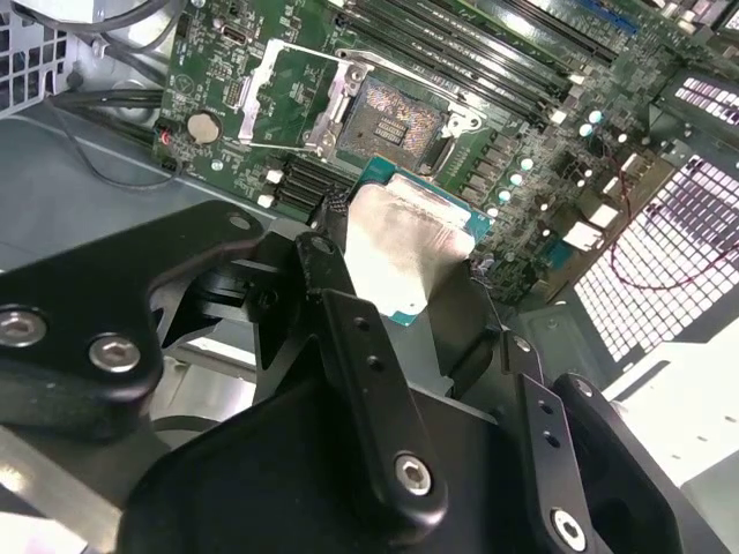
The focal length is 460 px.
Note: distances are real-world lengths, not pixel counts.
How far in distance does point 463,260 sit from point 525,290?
0.242 metres

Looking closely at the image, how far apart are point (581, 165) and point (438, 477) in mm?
301

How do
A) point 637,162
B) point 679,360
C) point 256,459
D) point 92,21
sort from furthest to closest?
point 637,162, point 679,360, point 92,21, point 256,459

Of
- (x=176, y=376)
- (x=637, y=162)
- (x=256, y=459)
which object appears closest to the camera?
(x=256, y=459)

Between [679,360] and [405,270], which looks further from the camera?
[679,360]

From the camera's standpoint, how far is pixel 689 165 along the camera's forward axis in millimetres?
269

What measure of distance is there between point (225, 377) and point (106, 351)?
358 millimetres

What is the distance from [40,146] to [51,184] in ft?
0.140

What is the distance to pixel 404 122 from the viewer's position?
297mm

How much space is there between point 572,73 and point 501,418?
0.247 meters

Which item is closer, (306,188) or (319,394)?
(319,394)

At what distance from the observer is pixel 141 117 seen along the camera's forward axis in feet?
1.040

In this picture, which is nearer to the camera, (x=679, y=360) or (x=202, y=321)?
(x=202, y=321)

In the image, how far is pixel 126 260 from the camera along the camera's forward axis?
0.077 meters

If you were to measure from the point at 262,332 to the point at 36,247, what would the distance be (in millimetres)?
174

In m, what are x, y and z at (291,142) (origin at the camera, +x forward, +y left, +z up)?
(0.310, 0.051, 0.090)

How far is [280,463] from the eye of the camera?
0.063 meters

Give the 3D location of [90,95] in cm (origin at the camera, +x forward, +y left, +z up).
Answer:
(29.7, 18.1, 11.8)

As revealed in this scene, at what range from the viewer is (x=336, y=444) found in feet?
0.226

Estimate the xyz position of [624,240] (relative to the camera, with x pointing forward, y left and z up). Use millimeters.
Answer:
(298, -168, 23)

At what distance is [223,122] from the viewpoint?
303mm

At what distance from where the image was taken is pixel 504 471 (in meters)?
0.076

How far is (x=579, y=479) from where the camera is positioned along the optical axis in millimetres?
75
